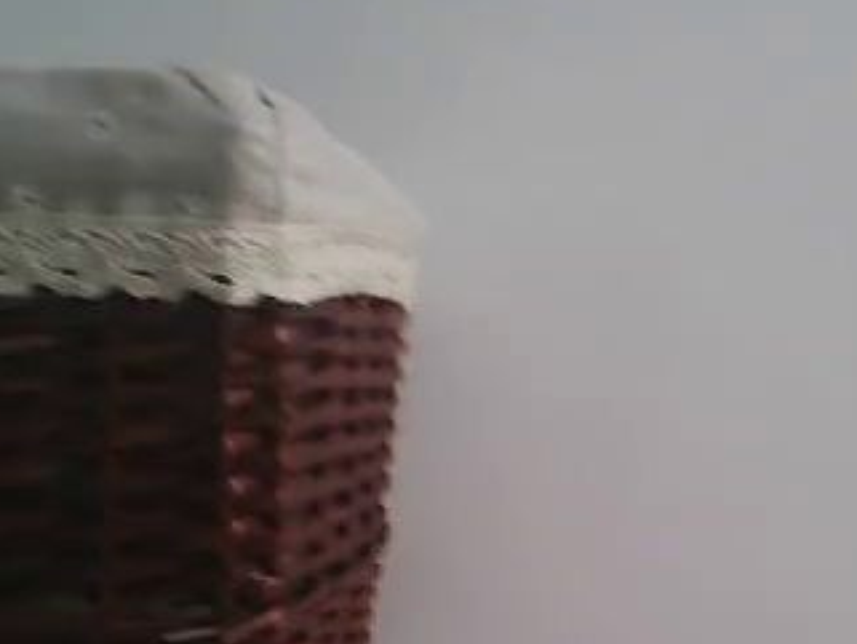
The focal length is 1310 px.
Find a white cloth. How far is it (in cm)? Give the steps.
Position in the image: (4, 183)
Endpoints: (76, 295), (84, 71)
Size in the image = sqrt((84 - 76)**2 + (295 - 71)**2) = 224 px
Physical size ~ 6.6 cm
Depth = focal length * physical size / size in the image = 1310 * 6.6 / 224 = 38.6 cm
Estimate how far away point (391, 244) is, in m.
0.543
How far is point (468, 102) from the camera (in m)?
0.609
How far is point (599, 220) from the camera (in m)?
0.622
